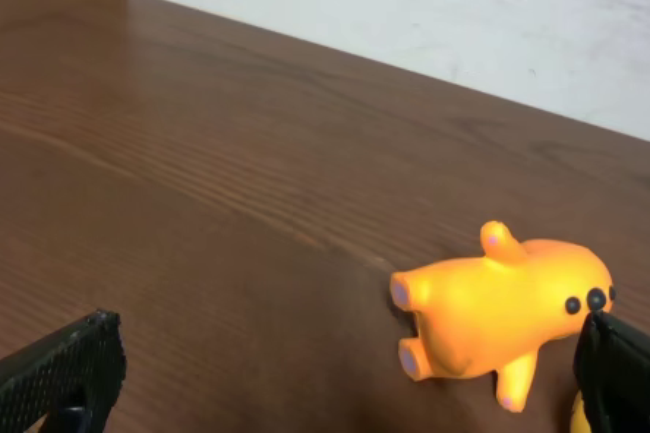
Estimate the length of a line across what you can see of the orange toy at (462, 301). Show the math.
True size ≈ 10.5 cm
Edge pixels: (391, 278), (567, 335)
Size in the image = √((567 - 391)² + (335 - 278)²) = 185 px
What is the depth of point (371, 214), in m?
0.382
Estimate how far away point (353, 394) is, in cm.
25.8
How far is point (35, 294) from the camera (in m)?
0.277
